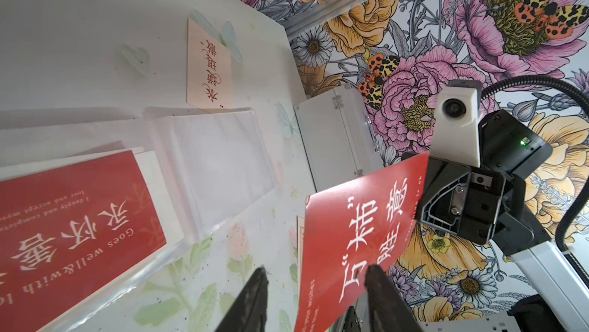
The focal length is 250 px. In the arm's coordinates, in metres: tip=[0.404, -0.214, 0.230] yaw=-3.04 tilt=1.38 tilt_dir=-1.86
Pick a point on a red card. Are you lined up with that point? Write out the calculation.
Red card: pixel (65, 226)
Where the gripper would land if it went straight down: (45, 311)
Error right in the image ≈ -0.014 m (as if seen from straight overhead; perspective puts the point's pixel right of the landing spot)
Error up in the image ≈ 0.048 m
Image right, in the arm's axes = (cos(yaw), sin(yaw)) = (cos(-3.04), sin(-3.04)) = (-0.995, -0.101)
Image up, in the arm's axes = (-sin(yaw), cos(yaw)) = (0.101, -0.995)
Move = error right × image right + error up × image up = -0.014 × (-0.995, -0.101) + 0.048 × (0.101, -0.995) = (0.019, -0.046) m
Target = tip + move = (0.404, -0.214) + (0.019, -0.046) = (0.423, -0.260) m
Distance to move = √(0.019² + (-0.046)²) = 0.050 m
Lined up (within 0.02 m)? 0.050 ≥ 0.02, so no
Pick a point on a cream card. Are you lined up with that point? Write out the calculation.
Cream card: pixel (210, 89)
Where the gripper would land if it went straight down: (45, 311)
Error right in the image ≈ 0.065 m
Error up in the image ≈ 0.283 m
Image right, in the arm's axes = (cos(yaw), sin(yaw)) = (cos(-3.04), sin(-3.04)) = (-0.995, -0.101)
Image up, in the arm's axes = (-sin(yaw), cos(yaw)) = (0.101, -0.995)
Move = error right × image right + error up × image up = 0.065 × (-0.995, -0.101) + 0.283 × (0.101, -0.995) = (-0.036, -0.288) m
Target = tip + move = (0.404, -0.214) + (-0.036, -0.288) = (0.368, -0.502) m
Distance to move = √((-0.036)² + (-0.288)²) = 0.290 m
Lined up (within 0.02 m)? 0.290 ≥ 0.02, so no
